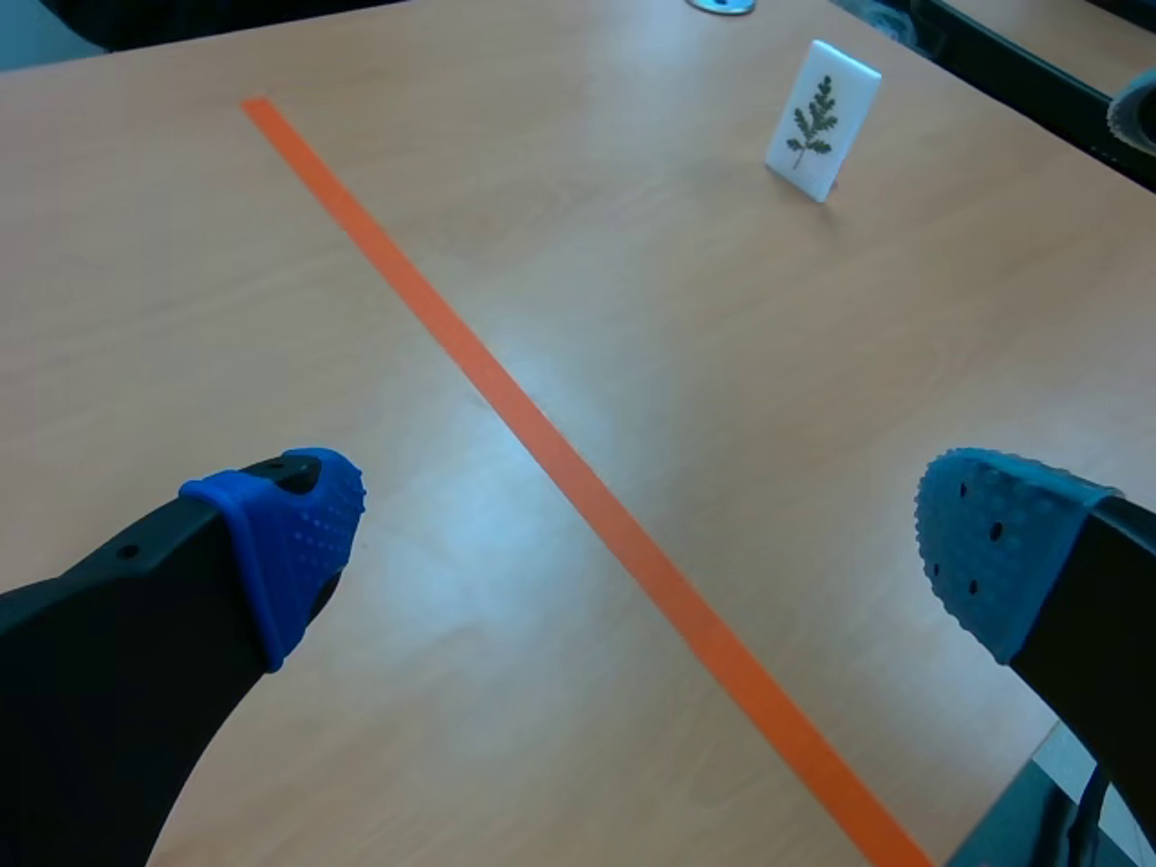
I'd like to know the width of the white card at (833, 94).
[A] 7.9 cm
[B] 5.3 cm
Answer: [B] 5.3 cm
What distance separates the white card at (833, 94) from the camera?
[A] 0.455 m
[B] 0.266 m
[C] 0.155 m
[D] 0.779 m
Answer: [A] 0.455 m
